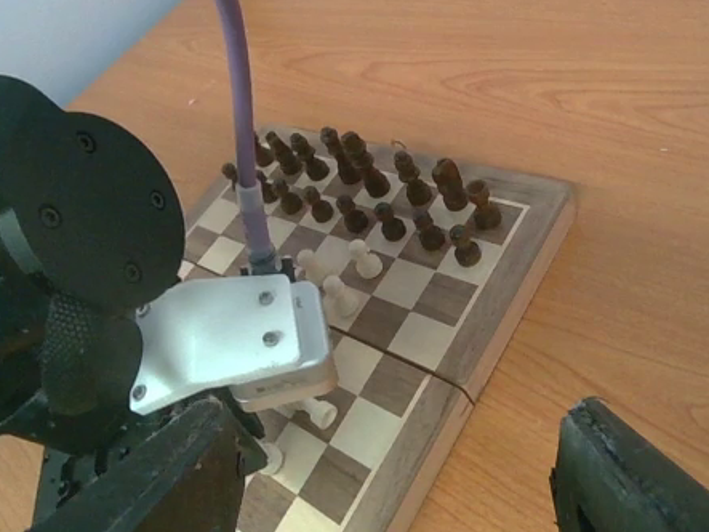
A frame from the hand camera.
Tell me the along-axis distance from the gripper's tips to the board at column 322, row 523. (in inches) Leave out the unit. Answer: 5.5
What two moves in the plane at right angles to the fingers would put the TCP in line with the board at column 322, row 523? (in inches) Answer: left: 1.5; down: 8.0
